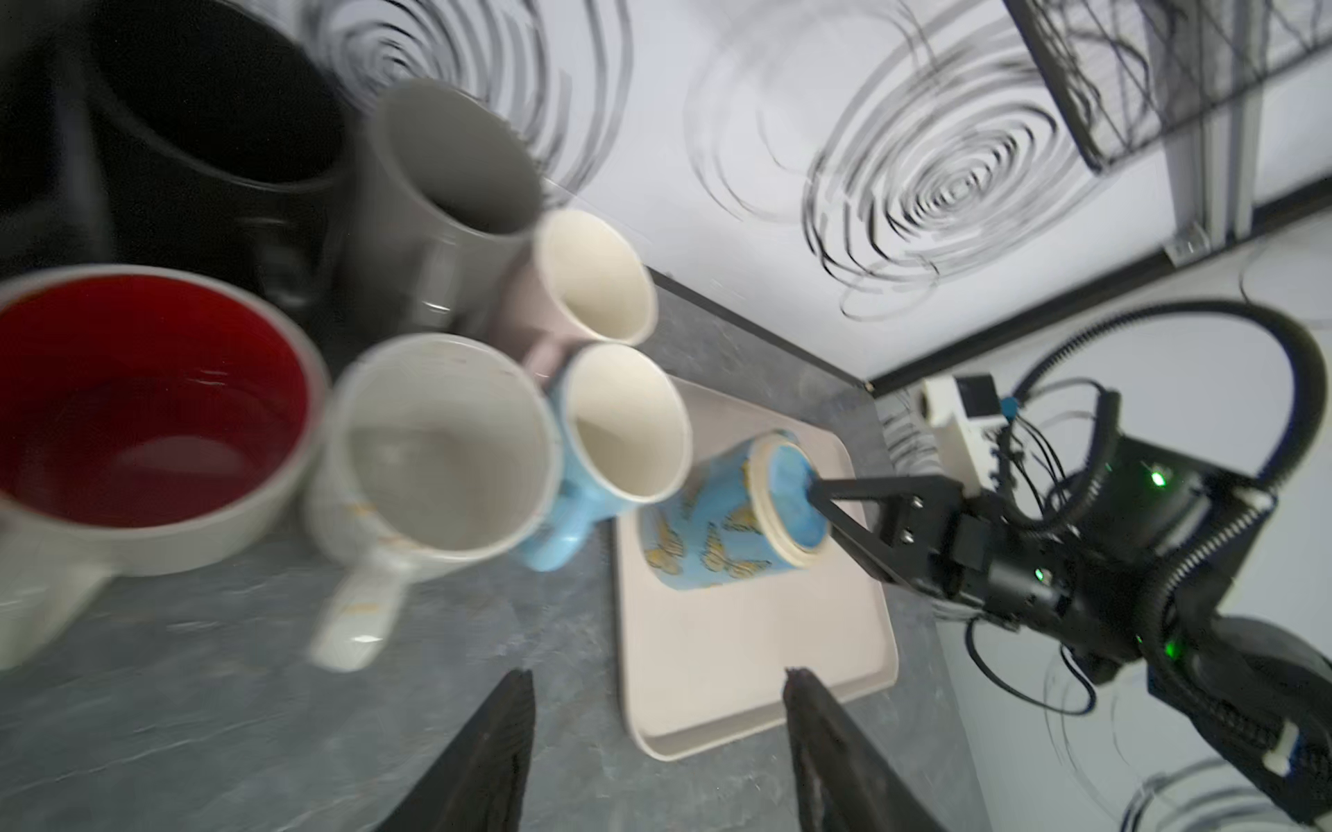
**Question:** Pick the item nearer the photo's left edge: the handle near <363, 608> or the pale blue mug near <621, 417>?
[1] the pale blue mug
[2] the handle
**Answer:** 2

**Question:** Once the image is turned upside down by a half-turn rotation, is the handle near <363, 608> on the left or right of the pale blue mug near <621, 417>?
[1] left
[2] right
**Answer:** 2

